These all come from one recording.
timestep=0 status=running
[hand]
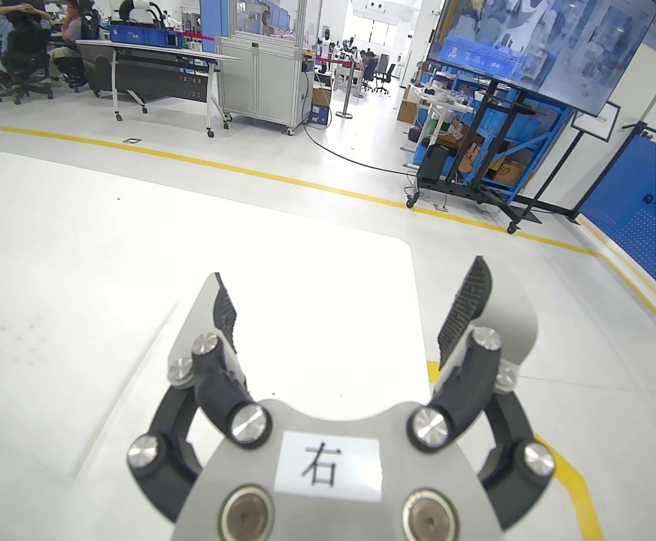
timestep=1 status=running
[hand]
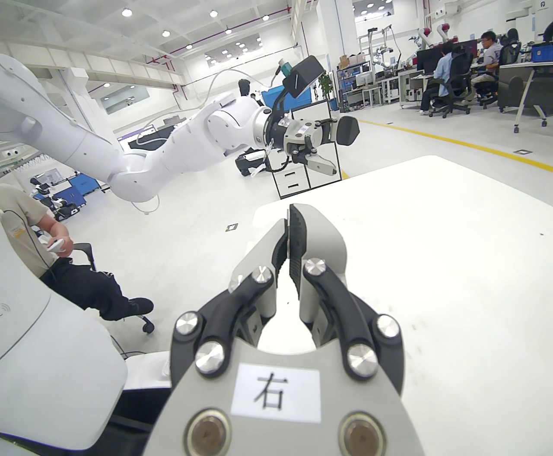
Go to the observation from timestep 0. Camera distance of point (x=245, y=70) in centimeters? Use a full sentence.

As far as I can tell, point (x=245, y=70) is 272.6 cm from the camera.

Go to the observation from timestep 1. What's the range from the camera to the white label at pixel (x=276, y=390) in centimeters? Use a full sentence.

The camera is separated from the white label at pixel (x=276, y=390) by 5.4 cm.

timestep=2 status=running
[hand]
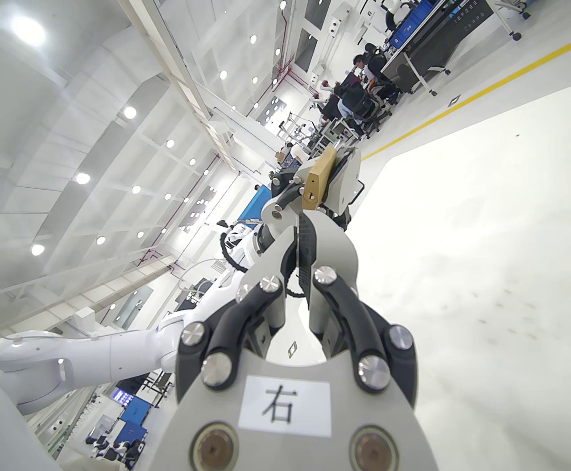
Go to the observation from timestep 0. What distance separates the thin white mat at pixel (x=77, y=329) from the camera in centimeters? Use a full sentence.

The thin white mat at pixel (x=77, y=329) appears at a camera distance of 26.7 cm.

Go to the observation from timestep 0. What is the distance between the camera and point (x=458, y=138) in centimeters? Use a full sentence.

Relative to the camera, point (x=458, y=138) sits at a depth of 270.5 cm.

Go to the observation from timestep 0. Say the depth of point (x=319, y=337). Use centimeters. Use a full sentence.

Relative to the camera, point (x=319, y=337) sits at a depth of 32.2 cm.

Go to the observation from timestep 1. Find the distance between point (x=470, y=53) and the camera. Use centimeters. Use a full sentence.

From the lens, point (x=470, y=53) is about 298.2 cm away.

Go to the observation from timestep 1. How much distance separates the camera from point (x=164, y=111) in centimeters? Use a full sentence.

Looking through the camera, point (x=164, y=111) is about 584.7 cm away.

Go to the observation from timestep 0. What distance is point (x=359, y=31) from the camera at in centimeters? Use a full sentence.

As far as I can tell, point (x=359, y=31) is 571.7 cm from the camera.

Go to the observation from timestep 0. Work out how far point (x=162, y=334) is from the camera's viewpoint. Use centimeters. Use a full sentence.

Point (x=162, y=334) sits 28.6 cm from the camera.

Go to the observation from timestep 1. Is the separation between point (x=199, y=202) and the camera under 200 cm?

no

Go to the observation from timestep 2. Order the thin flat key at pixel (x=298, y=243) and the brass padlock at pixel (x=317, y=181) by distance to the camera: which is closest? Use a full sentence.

Depth-wise, of the thin flat key at pixel (x=298, y=243) and the brass padlock at pixel (x=317, y=181), the nearer is the thin flat key.

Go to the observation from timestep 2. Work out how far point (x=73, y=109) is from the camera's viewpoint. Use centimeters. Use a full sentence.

The z-distance from the camera to point (x=73, y=109) is 282.9 cm.

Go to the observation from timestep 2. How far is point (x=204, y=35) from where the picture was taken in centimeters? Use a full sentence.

Point (x=204, y=35) has a depth from the camera of 384.5 cm.

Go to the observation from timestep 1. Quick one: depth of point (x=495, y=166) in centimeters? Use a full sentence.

The depth of point (x=495, y=166) is 168.1 cm.

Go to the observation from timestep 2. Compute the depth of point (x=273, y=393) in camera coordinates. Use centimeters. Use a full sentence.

The camera sees point (x=273, y=393) at a depth of 5.5 cm.

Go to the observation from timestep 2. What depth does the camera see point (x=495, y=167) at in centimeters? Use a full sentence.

The scene depth at point (x=495, y=167) is 31.2 cm.

